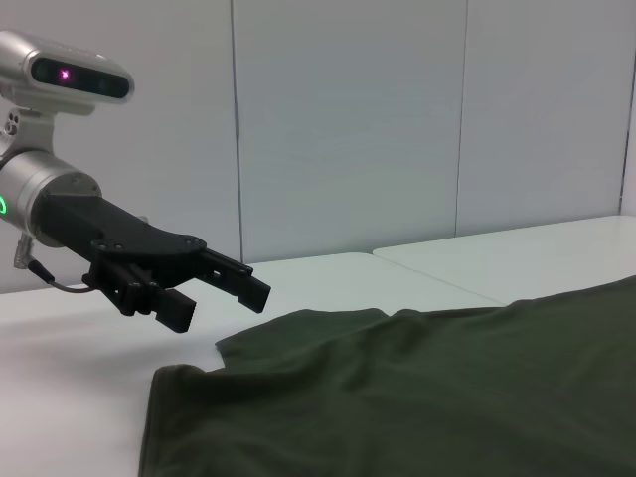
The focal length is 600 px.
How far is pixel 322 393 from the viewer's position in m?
0.458

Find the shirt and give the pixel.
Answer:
(427, 389)

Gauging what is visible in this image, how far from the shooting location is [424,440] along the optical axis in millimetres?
391

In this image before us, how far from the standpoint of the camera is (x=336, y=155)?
36.52 inches

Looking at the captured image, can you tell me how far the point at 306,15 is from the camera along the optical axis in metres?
0.855

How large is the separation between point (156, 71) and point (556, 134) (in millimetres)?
726

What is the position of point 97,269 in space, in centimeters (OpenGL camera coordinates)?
(-16.2, -2.1, -43.5)

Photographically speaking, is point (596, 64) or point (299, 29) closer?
point (299, 29)

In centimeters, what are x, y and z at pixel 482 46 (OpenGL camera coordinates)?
(26.1, 32.0, -100.2)

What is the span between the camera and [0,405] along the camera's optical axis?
0.469 meters

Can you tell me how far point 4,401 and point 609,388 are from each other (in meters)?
0.471

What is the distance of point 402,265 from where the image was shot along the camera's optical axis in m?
0.868

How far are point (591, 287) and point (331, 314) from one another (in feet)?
1.086

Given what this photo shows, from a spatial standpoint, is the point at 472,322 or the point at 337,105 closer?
the point at 472,322

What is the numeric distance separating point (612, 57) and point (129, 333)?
99.4 centimetres

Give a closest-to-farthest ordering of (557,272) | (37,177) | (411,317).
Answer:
(37,177)
(411,317)
(557,272)

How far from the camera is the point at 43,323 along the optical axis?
646mm

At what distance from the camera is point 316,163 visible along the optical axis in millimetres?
916
